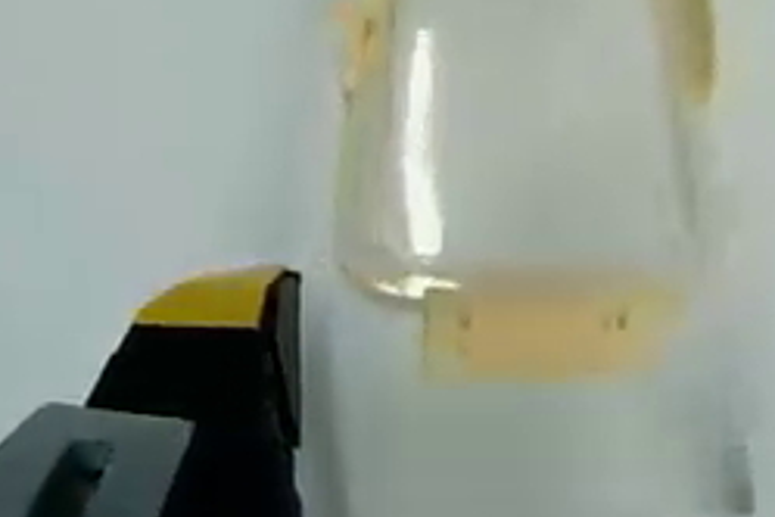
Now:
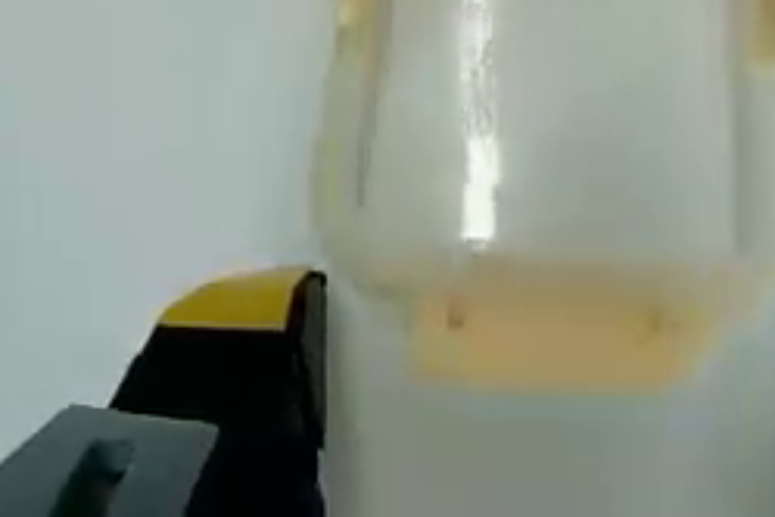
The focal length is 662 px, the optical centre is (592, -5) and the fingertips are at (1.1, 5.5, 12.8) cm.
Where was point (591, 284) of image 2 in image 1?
[564, 288]
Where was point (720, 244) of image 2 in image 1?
[671, 252]
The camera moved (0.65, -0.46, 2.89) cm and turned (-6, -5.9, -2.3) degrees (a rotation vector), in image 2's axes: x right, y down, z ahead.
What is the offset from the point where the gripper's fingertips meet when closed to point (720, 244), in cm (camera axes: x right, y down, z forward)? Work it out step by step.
In image 1: (671, 252)
Lens distortion: noticeable, but triangulation still works here
Corrected for the turn = (671, 252) rotated by (6, 5.9, 2.3) degrees = (728, 183)
Shift in y = 183 - 244 = -61 px
Pixels from centre = 183 - (-5) = 188 px
Depth = (focal length * move down - pixels from centre * move ahead) / shift = (662 * (-0.46) - 188 * 2.89) / (-61) = (-304.52 - 543.32) / (-61) = -847.84 / (-61) = 13.9 cm
Right of the camera ~ 2.9 cm
Down from the camera ~ 5.6 cm
From the fingertips = (right, down, depth) - fingertips = (2.9, 5.6, 13.9) - (1.1, 5.5, 12.8) = (1.8, 0.1, 1.1) cm
Would the fingertips close on that exact spot? maybe
